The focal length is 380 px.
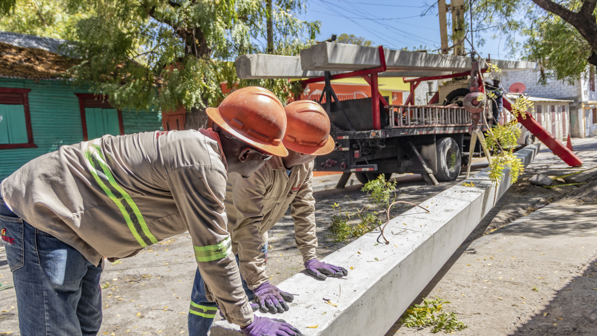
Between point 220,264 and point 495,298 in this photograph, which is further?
point 495,298

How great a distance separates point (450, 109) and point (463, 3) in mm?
4568

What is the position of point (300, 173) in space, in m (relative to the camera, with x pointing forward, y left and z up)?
(2.47, -0.01, -0.04)

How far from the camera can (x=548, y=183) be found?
7.81 m

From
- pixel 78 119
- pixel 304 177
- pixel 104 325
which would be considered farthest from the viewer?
pixel 78 119

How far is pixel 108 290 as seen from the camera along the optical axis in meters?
3.90

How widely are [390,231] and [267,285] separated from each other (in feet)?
5.11

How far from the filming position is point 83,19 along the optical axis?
914cm

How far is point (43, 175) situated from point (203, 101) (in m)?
9.09

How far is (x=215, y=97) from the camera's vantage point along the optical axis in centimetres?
960

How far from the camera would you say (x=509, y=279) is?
138 inches

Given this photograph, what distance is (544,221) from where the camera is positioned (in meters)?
5.27

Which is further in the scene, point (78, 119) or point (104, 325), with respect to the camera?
point (78, 119)

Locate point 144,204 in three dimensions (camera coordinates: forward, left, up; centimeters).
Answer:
(163, 66, -16)

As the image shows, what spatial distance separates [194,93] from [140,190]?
784cm

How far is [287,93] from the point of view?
33.0ft

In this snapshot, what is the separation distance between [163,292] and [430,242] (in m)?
2.57

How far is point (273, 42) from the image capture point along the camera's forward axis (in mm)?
10516

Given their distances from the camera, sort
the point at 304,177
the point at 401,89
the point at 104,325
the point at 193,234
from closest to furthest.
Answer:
1. the point at 193,234
2. the point at 304,177
3. the point at 104,325
4. the point at 401,89

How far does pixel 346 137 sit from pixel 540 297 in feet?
16.0

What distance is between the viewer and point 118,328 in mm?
3064

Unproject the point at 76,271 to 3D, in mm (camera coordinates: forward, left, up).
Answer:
(1622, 939, -437)

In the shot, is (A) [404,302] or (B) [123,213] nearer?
(B) [123,213]
